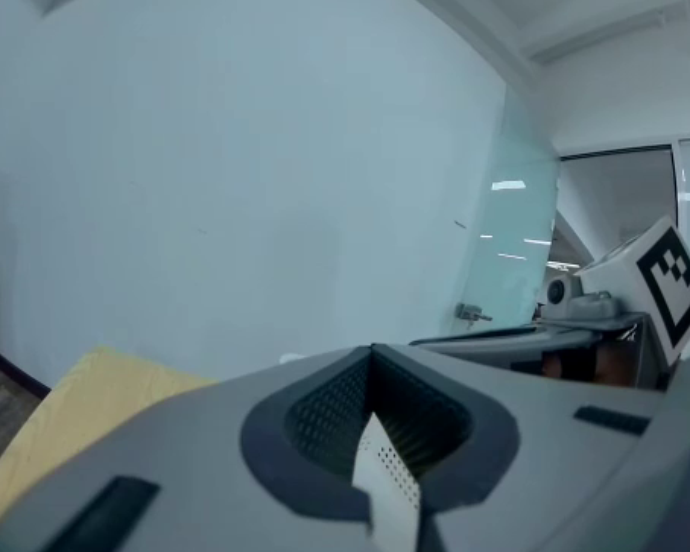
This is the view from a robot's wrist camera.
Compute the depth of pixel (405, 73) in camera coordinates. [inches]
The depth is 29.4 in.

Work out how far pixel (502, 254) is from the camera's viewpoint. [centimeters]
Its depth is about 113.2 cm.

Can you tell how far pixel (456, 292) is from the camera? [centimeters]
It's 110.5 cm away.

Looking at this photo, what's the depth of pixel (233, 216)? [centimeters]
Close to 70.1 cm.

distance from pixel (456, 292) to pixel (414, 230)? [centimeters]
Close to 43.0 cm.

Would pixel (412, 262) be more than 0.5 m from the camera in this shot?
Yes

